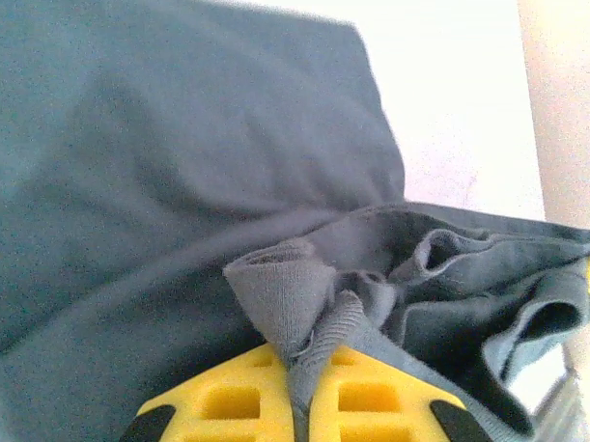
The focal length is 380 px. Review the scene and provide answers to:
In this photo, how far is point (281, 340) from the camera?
8.1 cm

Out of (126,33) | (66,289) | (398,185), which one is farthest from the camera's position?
(398,185)

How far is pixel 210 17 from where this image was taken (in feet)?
0.63

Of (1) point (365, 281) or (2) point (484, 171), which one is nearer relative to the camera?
(1) point (365, 281)

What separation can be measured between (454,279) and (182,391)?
131 mm

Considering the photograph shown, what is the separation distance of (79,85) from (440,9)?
371 millimetres

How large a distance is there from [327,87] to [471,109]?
0.25 metres

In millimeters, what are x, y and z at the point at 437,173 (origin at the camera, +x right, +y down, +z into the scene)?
(132, -44, 348)

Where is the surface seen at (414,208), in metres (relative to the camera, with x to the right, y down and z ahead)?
(0.057, -0.006, 0.182)

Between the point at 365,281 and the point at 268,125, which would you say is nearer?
the point at 365,281

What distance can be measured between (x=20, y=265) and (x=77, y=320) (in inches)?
1.04

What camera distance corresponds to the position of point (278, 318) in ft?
0.27

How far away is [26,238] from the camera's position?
131 millimetres

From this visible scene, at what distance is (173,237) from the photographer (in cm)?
16.0

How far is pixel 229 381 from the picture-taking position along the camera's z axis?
0.07 meters

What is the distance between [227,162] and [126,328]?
8.6 centimetres

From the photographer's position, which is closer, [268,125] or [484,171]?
[268,125]

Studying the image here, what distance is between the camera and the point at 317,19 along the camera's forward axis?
0.825 feet

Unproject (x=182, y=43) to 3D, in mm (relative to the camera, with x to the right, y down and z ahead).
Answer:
(-54, -85, 181)

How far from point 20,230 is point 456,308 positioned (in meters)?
0.17

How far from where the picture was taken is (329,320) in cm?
8.7

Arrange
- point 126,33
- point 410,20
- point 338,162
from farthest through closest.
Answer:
1. point 410,20
2. point 338,162
3. point 126,33

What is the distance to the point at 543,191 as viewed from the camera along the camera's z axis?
0.63m
